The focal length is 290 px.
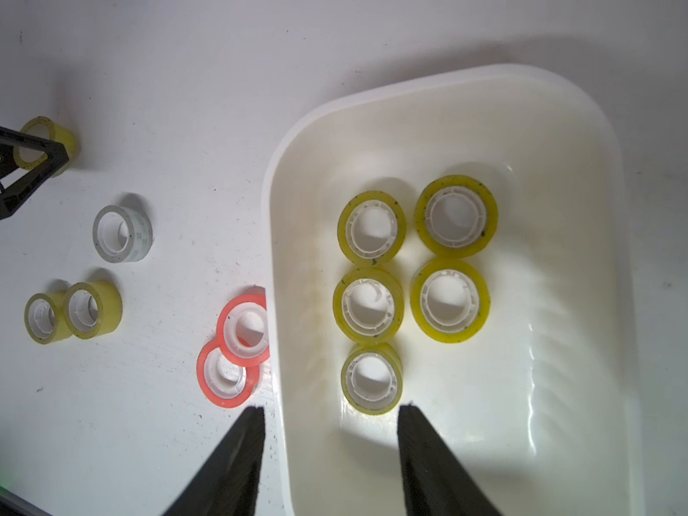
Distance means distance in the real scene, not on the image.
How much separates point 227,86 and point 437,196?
7.30 inches

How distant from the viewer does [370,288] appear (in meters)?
0.207

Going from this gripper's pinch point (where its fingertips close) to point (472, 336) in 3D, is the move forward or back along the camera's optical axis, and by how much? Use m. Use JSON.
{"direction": "forward", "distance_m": 0.090}

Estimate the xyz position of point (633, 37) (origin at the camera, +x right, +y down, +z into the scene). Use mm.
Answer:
(172, -123, 183)

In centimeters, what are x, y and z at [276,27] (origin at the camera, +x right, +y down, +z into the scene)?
(-5.3, -16.7, 22.1)

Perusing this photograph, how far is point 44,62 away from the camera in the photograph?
262 millimetres

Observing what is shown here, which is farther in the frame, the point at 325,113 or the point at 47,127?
the point at 47,127

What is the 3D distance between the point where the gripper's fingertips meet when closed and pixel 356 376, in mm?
122

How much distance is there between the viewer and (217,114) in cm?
23.2

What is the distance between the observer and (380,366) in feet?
0.697

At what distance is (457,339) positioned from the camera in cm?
18.6

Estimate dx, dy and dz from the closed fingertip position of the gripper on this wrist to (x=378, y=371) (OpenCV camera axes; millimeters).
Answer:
(30, 27, 118)

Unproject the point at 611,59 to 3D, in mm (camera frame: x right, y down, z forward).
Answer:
(161, -112, 185)

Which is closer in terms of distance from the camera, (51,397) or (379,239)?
(379,239)

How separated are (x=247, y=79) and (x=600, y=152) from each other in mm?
229

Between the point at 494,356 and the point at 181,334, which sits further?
the point at 181,334

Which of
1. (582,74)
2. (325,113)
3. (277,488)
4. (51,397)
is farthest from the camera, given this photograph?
(51,397)

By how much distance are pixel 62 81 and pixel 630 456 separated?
47.5 centimetres

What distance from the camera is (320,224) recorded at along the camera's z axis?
220mm

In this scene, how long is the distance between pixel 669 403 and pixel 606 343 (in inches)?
3.59

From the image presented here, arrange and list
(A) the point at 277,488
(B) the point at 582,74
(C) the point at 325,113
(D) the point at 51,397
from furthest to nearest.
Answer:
(D) the point at 51,397 > (A) the point at 277,488 > (B) the point at 582,74 > (C) the point at 325,113

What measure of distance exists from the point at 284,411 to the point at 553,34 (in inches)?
10.58

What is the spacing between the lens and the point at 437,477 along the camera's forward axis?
2.63 inches

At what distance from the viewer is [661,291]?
184mm

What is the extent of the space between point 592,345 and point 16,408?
498 mm

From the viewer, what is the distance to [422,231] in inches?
7.49

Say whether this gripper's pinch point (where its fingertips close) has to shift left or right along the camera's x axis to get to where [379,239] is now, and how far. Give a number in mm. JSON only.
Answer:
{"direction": "right", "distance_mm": 30}
